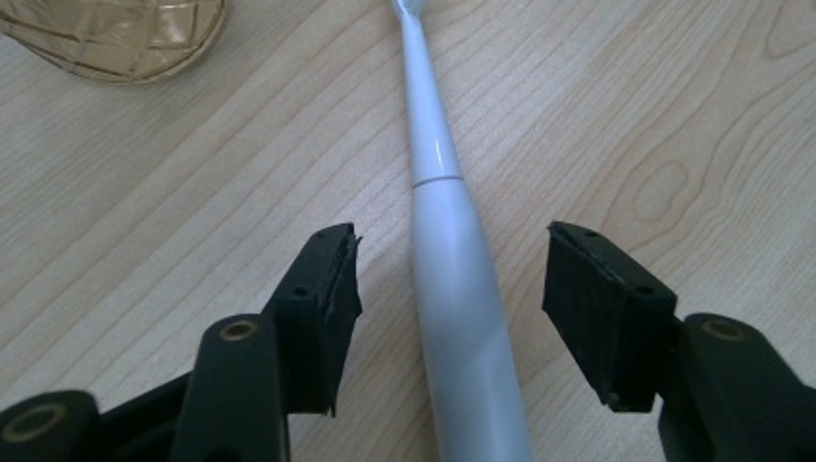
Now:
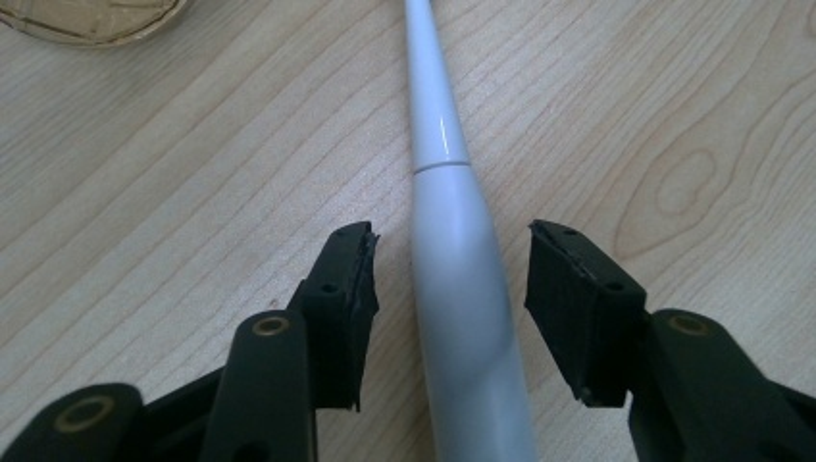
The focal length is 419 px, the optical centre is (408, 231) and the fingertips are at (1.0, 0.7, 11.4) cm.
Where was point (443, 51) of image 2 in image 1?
[437, 79]
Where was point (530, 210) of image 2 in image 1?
[518, 219]
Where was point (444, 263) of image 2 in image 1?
[441, 269]
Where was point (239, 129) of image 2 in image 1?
[257, 152]
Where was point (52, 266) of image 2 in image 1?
[93, 276]
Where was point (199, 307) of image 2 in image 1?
[222, 311]
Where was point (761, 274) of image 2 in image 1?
[732, 273]
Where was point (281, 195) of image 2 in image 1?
[295, 210]
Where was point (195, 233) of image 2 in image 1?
[218, 245]
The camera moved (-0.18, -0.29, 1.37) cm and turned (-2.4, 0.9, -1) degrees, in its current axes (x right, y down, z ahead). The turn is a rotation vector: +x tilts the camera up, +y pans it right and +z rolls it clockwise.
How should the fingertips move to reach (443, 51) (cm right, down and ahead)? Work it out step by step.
In image 1: (437, 79)
Lens distortion: small
With the camera's turn undone = (437, 79) rotated by (2.4, -0.9, 1) degrees = (434, 59)
Parallax in x = 434 - 443 = -9 px, too small to triangulate
Depth by eye ≈ 13.0 cm
Right of the camera = (x - centre x) * depth / focal length = (443 - 408) * 13.0 / 419 = 1.1 cm
Down from the camera = (y - centre y) * depth / focal length = (51 - 231) * 13.0 / 419 = -5.6 cm
Offset = (right, down, depth) - fingertips = (1.1, -5.6, 13.0) - (1.0, 0.7, 11.4) = (0.1, -6.3, 1.6) cm
Would the fingertips close on that exact spot? no
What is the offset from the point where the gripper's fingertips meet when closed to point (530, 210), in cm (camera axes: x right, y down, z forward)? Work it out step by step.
In image 1: (518, 219)
Lens distortion: small
With the camera's turn undone = (518, 219) rotated by (2.4, -0.9, 1) degrees = (512, 203)
Parallax in x = 512 - 530 = -18 px
Pixels from centre = 512 - 408 = 104 px
Depth = (focal length * move right - pixels from centre * move ahead) / parallax = (419 * (-0.18) - 104 * 1.37) / (-18) = (-75.42 - 142.48) / (-18) = -217.9 / (-18) = 12.1 cm
Right of the camera = (x - centre x) * depth / focal length = (530 - 408) * 12.1 / 419 = 3.5 cm
Down from the camera = (y - centre y) * depth / focal length = (210 - 231) * 12.1 / 419 = -0.6 cm
Offset = (right, down, depth) - fingertips = (3.5, -0.6, 12.1) - (1.0, 0.7, 11.4) = (2.5, -1.3, 0.7) cm
Would the fingertips close on that exact spot? maybe
